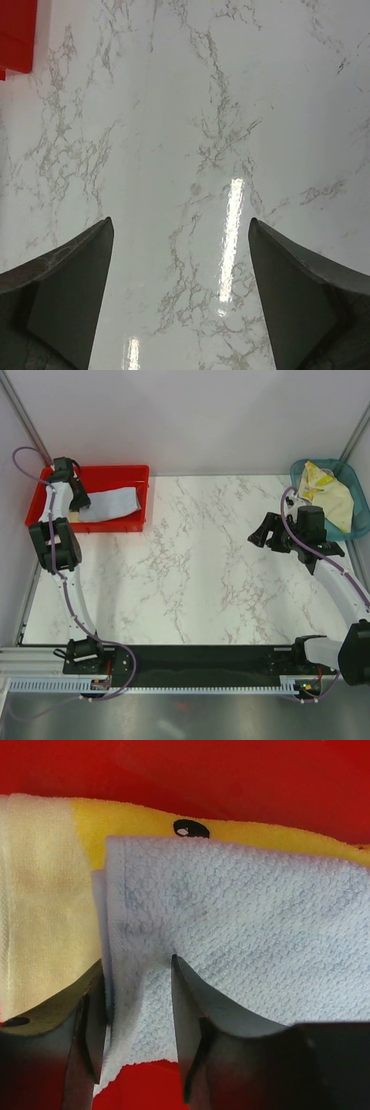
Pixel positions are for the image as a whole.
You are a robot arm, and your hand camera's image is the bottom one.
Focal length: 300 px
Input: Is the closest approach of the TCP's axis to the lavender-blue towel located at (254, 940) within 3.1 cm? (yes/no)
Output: No.
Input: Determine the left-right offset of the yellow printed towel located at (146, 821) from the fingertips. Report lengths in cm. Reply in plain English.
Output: In the left-right direction, the yellow printed towel located at (146, 821) is displaced from the claw by 0.3 cm right.
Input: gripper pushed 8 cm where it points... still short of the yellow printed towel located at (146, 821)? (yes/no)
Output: No.
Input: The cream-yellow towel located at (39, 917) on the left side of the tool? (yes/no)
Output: Yes.
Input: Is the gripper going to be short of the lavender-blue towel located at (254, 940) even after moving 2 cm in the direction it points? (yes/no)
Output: No.
